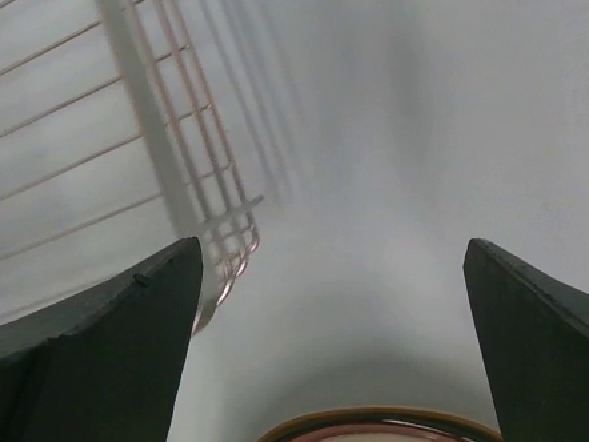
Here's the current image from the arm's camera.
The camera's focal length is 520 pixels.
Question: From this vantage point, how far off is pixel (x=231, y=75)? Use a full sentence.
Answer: Pixel (x=231, y=75) lies at roughly 26.9 cm from the camera.

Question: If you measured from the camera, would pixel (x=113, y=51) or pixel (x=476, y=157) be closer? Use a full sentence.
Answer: Between pixel (x=113, y=51) and pixel (x=476, y=157), the lens is nearest to pixel (x=476, y=157).

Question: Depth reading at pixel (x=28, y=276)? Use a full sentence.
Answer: The camera is separated from pixel (x=28, y=276) by 32.9 cm.

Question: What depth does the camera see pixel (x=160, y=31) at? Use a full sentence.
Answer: Measured from the camera, pixel (x=160, y=31) is 27.5 cm away.

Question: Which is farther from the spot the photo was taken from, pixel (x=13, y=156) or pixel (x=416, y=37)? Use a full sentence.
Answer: In this photo, of pixel (x=13, y=156) and pixel (x=416, y=37), the more distant one is pixel (x=13, y=156).

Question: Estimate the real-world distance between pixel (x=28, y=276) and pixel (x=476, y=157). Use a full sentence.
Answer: The distance of pixel (x=28, y=276) from pixel (x=476, y=157) is about 27.1 cm.

